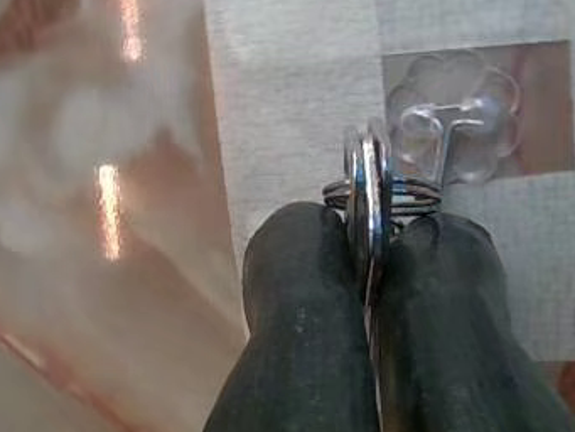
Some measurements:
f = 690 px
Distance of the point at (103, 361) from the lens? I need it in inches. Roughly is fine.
7 inches
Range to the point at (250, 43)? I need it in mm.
129 millimeters
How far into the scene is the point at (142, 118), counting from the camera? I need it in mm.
145 millimeters
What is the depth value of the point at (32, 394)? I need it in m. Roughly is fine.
0.18 meters
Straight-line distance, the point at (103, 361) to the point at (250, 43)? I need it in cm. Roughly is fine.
9 centimeters
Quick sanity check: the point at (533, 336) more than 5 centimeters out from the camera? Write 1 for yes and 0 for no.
1
